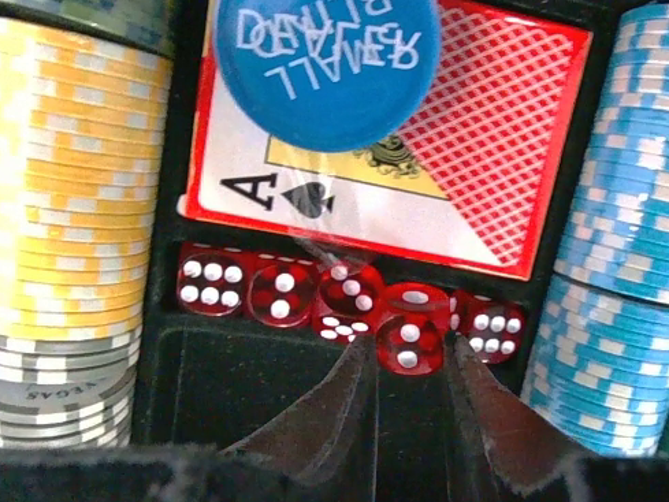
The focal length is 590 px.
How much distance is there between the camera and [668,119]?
126mm

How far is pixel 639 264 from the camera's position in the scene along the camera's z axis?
131mm

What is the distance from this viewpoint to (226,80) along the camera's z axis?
0.444 feet

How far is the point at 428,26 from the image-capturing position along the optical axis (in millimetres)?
132

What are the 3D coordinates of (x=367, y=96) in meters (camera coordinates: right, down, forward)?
(0.008, -0.035, 0.136)

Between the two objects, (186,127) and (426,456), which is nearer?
(186,127)

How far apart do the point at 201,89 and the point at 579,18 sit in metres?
0.094

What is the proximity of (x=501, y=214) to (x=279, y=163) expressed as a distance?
0.057 meters

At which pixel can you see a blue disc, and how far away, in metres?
[326,29], 0.134 metres

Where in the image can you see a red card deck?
[472,140]

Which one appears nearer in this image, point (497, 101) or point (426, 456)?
point (497, 101)

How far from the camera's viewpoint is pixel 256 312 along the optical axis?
15.8 cm

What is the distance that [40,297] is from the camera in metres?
0.140

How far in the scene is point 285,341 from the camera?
0.168m

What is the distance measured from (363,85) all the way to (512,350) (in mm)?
81

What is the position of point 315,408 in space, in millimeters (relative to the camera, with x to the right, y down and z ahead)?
(-3, 25, 94)

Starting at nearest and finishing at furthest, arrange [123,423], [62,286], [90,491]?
[90,491] → [62,286] → [123,423]

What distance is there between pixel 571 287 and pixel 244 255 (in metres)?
0.085

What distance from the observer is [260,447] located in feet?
0.256
